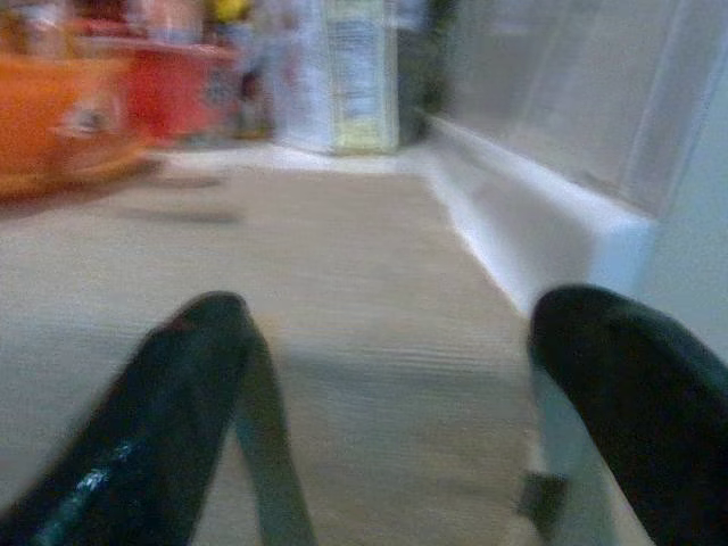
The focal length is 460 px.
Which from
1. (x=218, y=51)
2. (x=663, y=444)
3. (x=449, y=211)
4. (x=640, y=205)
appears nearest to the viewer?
(x=663, y=444)

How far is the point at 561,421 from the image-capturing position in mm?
91

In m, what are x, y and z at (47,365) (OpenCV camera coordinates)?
(-0.068, 0.021, 0.099)

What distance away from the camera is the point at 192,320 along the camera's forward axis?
0.261 feet

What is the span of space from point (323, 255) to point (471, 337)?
0.064 meters

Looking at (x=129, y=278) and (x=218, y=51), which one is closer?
(x=129, y=278)

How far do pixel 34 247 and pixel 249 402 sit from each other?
3.74 inches

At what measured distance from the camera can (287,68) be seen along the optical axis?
1.496ft

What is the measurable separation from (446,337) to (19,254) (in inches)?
4.91

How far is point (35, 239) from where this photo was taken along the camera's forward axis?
0.487 feet

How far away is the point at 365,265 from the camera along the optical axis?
14.2cm

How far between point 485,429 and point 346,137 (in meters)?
0.375

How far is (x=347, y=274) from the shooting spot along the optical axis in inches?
5.26

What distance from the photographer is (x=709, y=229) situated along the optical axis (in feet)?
0.315

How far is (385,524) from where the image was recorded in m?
0.100

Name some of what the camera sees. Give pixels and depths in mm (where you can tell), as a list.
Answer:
- red tub [172,85]
- white ledge [535,217]
- blurred carton [341,75]: 412 mm

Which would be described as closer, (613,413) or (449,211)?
(613,413)

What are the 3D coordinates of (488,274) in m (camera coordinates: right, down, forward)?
(0.036, 0.002, 0.133)
